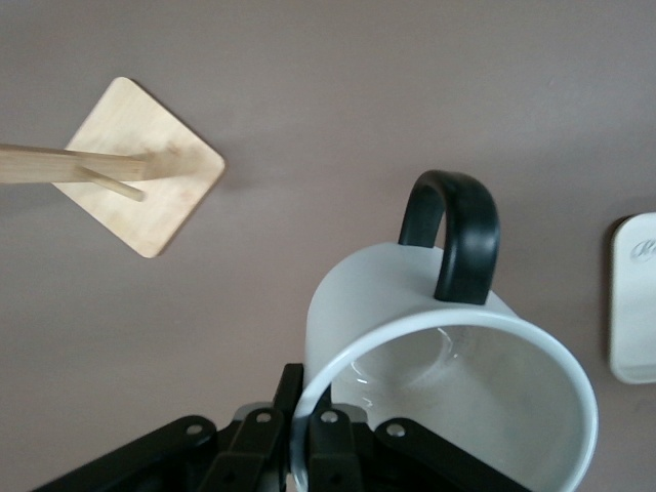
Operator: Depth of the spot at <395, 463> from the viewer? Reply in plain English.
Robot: 10.5 cm, roughly.
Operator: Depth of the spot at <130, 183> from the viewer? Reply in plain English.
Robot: 48.2 cm, roughly.
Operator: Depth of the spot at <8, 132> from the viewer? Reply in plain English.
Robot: 48.5 cm, roughly.
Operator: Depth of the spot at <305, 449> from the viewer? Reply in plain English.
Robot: 12.1 cm, roughly.
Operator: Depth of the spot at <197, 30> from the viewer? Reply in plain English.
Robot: 46.0 cm, roughly.
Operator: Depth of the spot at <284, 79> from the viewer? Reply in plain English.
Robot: 46.7 cm, roughly.
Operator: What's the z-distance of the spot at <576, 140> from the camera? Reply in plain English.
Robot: The camera is 47.2 cm from the spot at <576, 140>.
